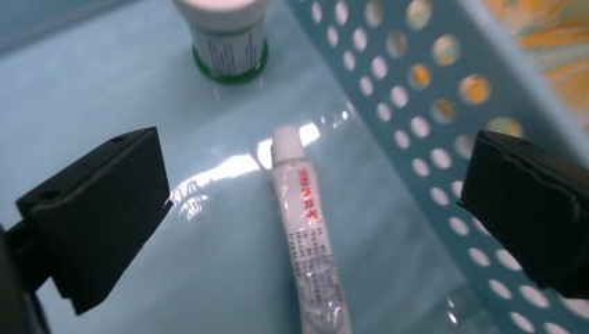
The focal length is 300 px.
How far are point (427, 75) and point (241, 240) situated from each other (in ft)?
0.34

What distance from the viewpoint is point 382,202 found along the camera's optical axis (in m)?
0.15

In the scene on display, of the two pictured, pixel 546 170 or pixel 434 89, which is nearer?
pixel 546 170

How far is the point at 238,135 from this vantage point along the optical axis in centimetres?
15.2

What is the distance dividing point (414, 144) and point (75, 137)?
0.527ft

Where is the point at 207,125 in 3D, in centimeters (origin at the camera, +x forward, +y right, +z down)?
(15.2, -4.4, -2.1)

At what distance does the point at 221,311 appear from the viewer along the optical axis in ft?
0.45

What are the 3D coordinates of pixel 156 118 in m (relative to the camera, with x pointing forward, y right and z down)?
(0.151, -0.069, -0.024)

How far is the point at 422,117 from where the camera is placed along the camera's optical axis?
0.385 feet

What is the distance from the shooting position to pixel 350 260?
0.14m

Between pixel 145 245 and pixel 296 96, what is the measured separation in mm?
104

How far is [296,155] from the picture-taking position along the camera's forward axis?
13.2 centimetres

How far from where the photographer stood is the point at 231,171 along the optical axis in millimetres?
148

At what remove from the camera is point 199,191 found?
14.5 cm

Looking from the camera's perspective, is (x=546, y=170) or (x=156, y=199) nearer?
(x=546, y=170)

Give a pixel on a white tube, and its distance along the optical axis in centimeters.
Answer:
(310, 237), 12.4 centimeters

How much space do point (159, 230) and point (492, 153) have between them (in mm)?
135

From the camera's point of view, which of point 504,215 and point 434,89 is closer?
point 504,215

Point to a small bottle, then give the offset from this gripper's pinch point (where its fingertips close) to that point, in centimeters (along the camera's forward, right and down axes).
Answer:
[225,34], offset (1.2, -3.2, -4.8)
